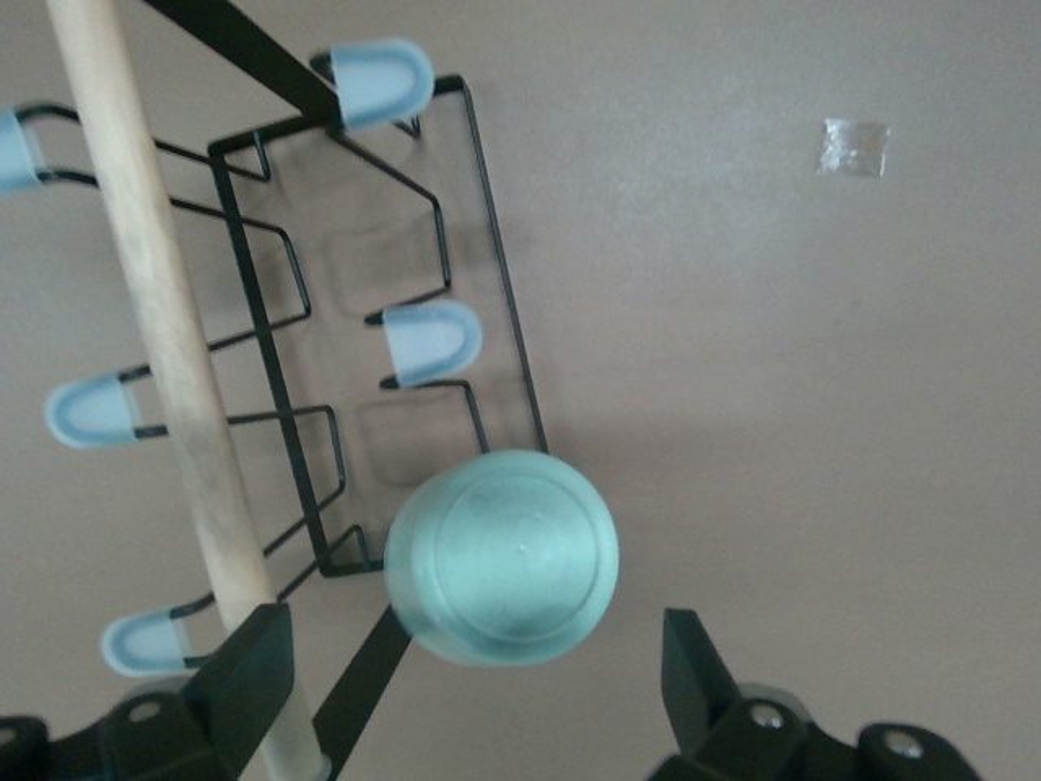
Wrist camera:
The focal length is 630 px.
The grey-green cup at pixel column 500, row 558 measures 8.2 centimeters across.
